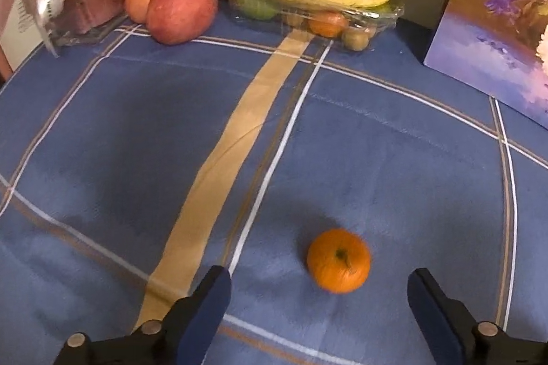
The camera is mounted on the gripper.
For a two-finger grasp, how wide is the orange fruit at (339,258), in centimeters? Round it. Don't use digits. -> Four centimetres.
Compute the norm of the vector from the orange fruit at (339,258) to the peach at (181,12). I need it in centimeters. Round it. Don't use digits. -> Twenty-five centimetres.
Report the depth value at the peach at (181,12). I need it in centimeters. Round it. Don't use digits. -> Twenty-one centimetres.
